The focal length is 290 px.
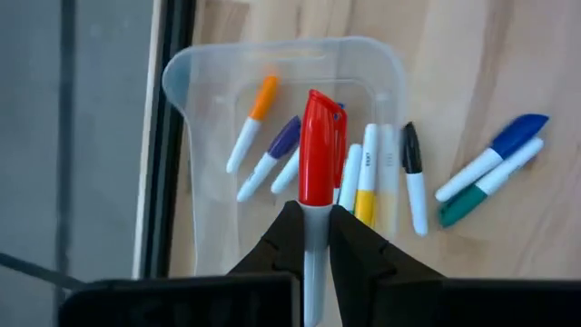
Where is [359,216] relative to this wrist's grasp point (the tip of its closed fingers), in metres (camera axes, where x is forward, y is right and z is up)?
(0.117, 0.042, -0.020)

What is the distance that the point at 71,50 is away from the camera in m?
1.058

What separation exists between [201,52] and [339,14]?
11.4 cm

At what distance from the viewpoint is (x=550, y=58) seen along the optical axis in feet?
0.622

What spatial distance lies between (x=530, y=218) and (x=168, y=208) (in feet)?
0.954

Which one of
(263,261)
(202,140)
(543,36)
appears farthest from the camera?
(202,140)

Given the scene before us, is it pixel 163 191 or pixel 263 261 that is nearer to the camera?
pixel 263 261

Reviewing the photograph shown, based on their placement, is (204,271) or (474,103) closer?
(474,103)

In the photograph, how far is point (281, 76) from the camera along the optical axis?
23.2 centimetres

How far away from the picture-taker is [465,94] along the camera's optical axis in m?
0.205

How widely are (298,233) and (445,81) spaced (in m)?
0.184

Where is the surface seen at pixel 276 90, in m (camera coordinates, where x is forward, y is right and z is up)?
(0.235, -0.013, 0.061)

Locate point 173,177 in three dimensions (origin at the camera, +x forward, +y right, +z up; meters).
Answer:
(0.265, -0.108, -0.010)

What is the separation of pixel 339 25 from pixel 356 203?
134 mm

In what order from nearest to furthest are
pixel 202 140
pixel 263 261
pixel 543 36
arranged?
pixel 263 261 < pixel 543 36 < pixel 202 140

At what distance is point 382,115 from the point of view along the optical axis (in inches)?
8.71

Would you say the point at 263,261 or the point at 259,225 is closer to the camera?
the point at 263,261

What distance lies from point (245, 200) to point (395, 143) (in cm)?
13.1

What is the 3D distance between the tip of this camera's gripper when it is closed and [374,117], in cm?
13.6

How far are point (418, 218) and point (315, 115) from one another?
0.533ft

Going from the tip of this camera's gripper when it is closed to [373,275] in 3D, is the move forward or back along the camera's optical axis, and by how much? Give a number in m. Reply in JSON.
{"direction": "back", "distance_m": 0.050}

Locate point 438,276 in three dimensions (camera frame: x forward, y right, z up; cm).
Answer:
(5.9, 2.9, -2.2)

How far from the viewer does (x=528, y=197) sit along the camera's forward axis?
206 millimetres

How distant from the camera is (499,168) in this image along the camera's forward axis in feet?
0.666

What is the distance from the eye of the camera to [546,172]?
0.201 meters

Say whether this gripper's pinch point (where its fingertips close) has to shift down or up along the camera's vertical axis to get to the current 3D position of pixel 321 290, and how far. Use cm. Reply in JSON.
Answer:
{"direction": "down", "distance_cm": 2.3}

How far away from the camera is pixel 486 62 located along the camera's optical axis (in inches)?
7.82
